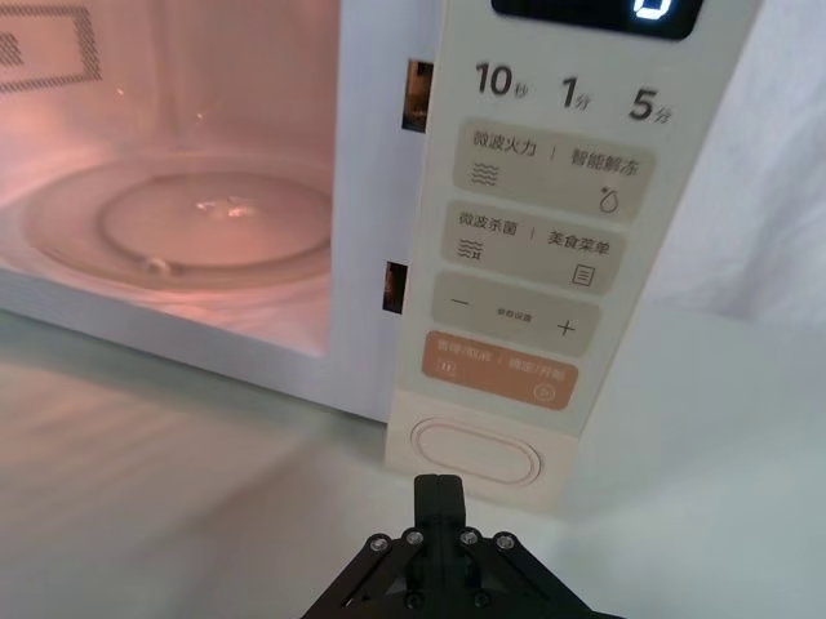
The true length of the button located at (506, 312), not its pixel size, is 5.8 cm.
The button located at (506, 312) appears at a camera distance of 18.4 cm.
